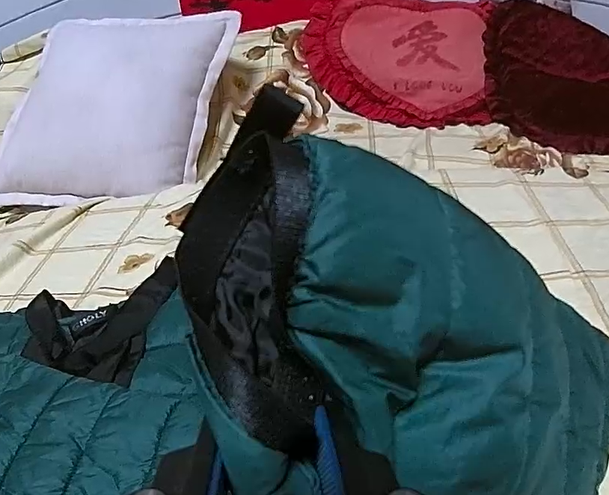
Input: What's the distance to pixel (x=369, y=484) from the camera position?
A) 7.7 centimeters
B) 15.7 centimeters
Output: A
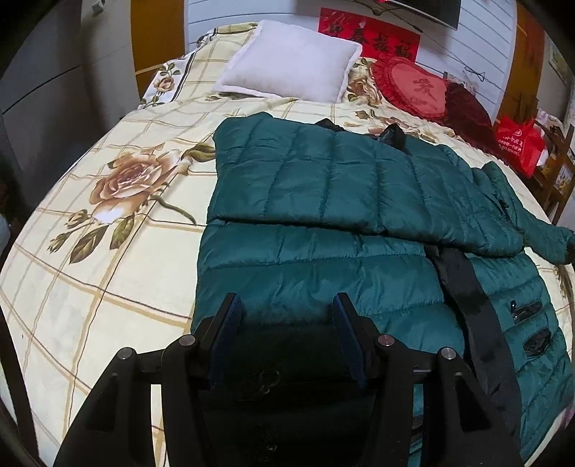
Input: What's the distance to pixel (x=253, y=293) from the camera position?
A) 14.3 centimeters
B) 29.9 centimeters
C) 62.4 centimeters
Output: A
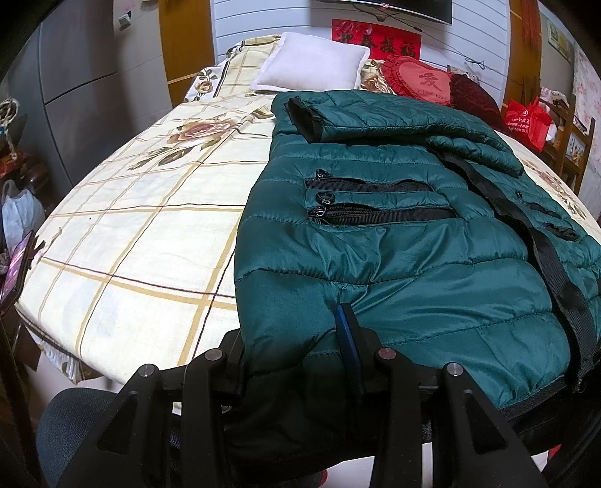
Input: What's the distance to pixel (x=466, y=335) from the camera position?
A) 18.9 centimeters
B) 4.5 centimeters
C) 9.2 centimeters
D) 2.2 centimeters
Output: C
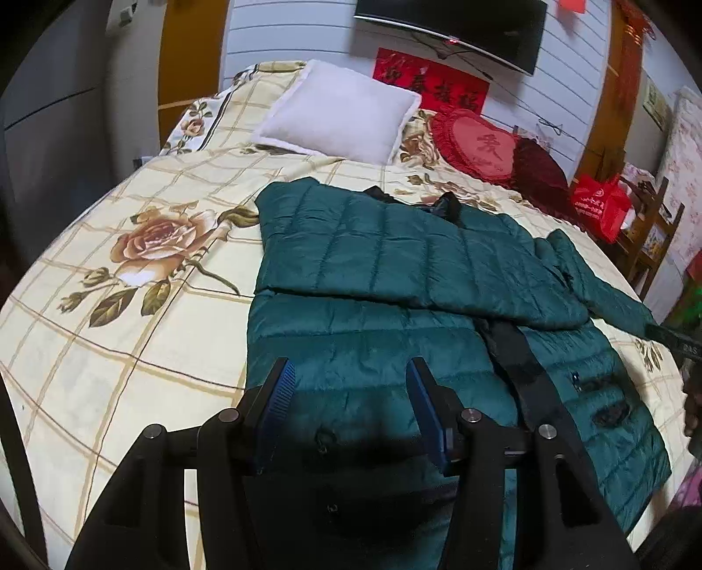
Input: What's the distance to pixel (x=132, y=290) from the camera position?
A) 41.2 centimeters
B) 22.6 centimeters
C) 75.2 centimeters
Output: B
